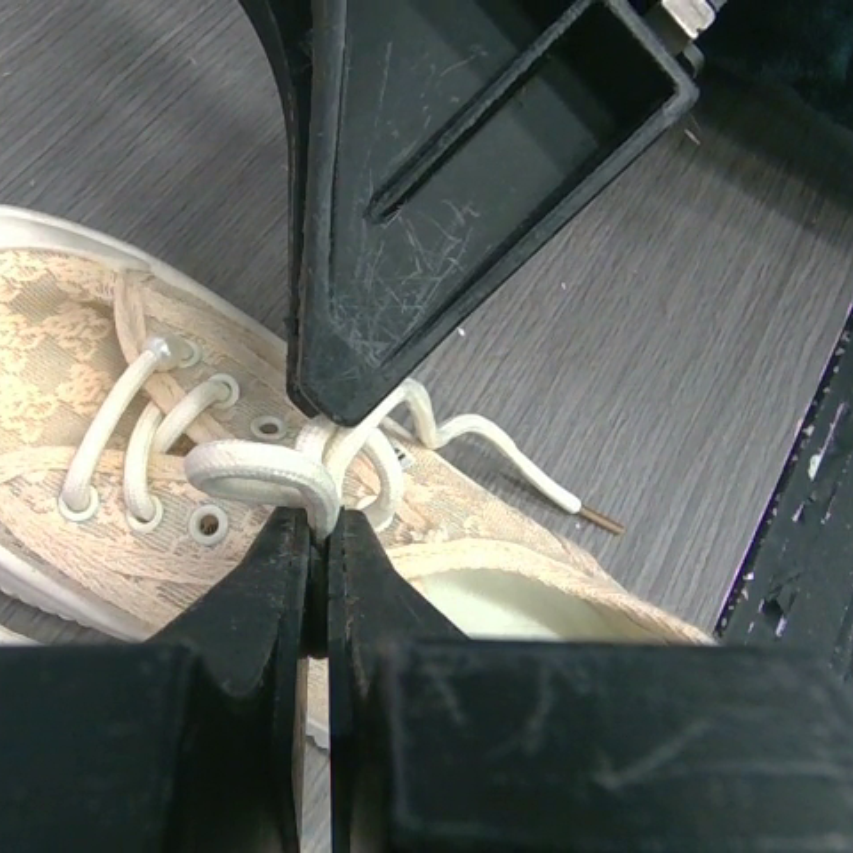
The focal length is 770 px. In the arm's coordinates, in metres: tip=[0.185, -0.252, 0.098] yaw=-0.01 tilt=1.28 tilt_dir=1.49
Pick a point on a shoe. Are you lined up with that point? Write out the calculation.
Shoe: pixel (38, 395)
Spot straight below the gripper: (314, 523)
Gap right in the picture ≈ -0.062 m
Gap up in the picture ≈ 0.043 m
Picture right, in the arm's axes = (cos(yaw), sin(yaw)) = (cos(-0.01), sin(-0.01)) = (1.000, -0.010)
Picture up, in the arm's axes = (-sin(yaw), cos(yaw)) = (0.010, 1.000)
Move = gap right × picture right + gap up × picture up = -0.062 × (1.000, -0.010) + 0.043 × (0.010, 1.000) = (-0.062, 0.044) m
Goal = tip + move = (0.185, -0.252) + (-0.062, 0.044) = (0.123, -0.208) m
Length of the move = √((-0.062)² + 0.044²) = 0.076 m
Lined up (within 0.02 m)? 0.076 ≥ 0.02, so no
